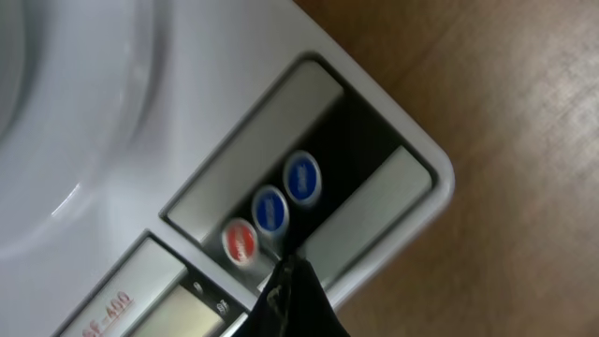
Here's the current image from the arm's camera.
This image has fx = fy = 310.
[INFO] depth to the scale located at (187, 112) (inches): 3.5
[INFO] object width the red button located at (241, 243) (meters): 0.014
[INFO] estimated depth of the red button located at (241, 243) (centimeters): 9.6
